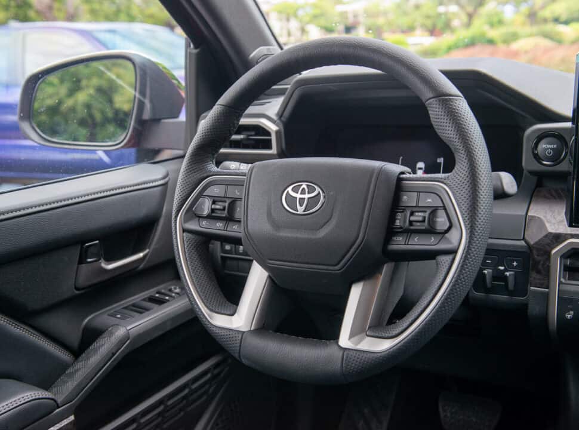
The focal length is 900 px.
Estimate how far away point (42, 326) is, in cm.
117.2
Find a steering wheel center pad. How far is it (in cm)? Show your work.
Location: (322, 227)
Edges: (243, 238), (391, 201)
Size in pixels = √((391 − 243)² + (238 − 201)²) = 153 px
Physical size ≈ 16.5 cm
Distance from the camera = focal length × physical size / size in pixels = 900 × 16.5 / 153 = 97.1 cm
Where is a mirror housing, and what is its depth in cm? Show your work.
Location: (144, 108)
Edges: (18, 109), (182, 90)
Size in pixels = √((182 − 18)² + (109 − 90)²) = 165 px
Physical size ≈ 27.1 cm
Distance from the camera = focal length × physical size / size in pixels = 900 × 27.1 / 165 = 147.8 cm
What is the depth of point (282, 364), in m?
0.951
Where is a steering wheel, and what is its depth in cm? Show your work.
Location: (334, 226)
Edges: (203, 323), (475, 120)
Size in pixels = √((475 − 203)² + (323 − 120)²) = 339 px
Physical size ≈ 36.4 cm
Distance from the camera = focal length × physical size / size in pixels = 900 × 36.4 / 339 = 96.6 cm
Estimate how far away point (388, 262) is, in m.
0.969
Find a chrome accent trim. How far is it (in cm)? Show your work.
Location: (370, 294)
Edges: (347, 347), (461, 215)
Size in pixels = √((461 − 347)² + (347 − 215)²) = 174 px
Physical size ≈ 18.4 cm
Distance from the camera = focal length × physical size / size in pixels = 900 × 18.4 / 174 = 95.2 cm
